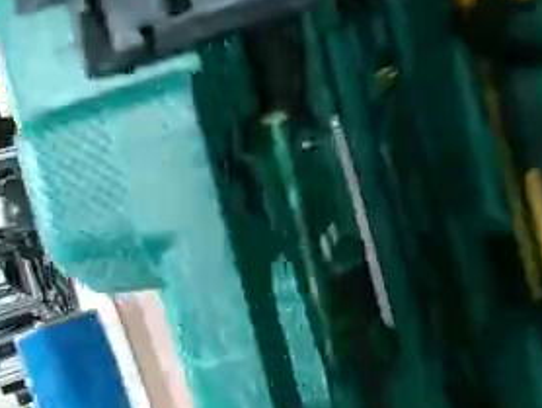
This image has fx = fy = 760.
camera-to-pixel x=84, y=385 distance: 105 cm
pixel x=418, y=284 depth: 29 cm
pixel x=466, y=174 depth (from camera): 28 cm
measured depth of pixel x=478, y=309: 29 cm
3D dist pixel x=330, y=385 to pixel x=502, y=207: 15 cm
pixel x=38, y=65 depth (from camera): 11 cm
